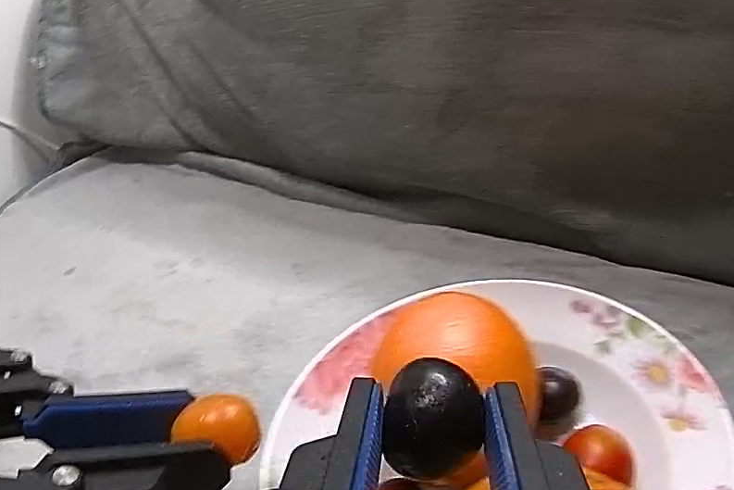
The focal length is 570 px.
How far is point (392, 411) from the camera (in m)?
0.12
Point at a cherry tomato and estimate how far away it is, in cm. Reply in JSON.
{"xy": [600, 447], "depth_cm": 19.2}
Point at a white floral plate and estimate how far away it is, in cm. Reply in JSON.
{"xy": [646, 385], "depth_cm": 22.2}
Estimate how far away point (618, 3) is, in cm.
22.7
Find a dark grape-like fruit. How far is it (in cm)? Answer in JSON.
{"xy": [435, 406], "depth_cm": 11.6}
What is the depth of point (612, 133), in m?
0.27
